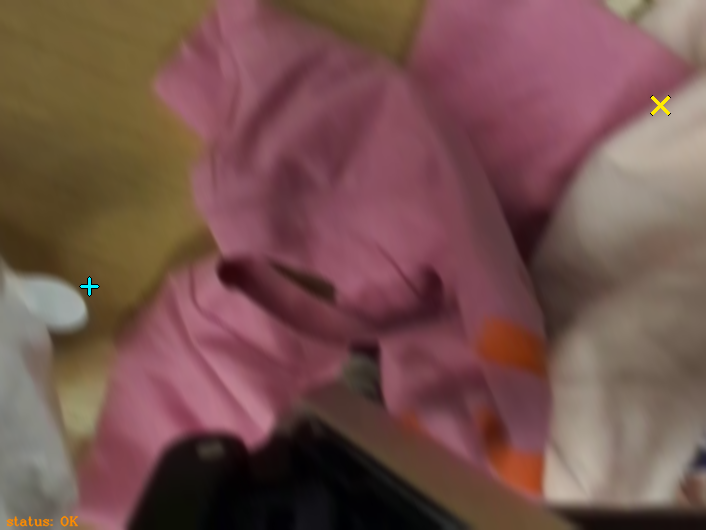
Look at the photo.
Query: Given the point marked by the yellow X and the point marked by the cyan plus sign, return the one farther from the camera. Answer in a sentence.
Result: The point marked by the cyan plus sign is further away.
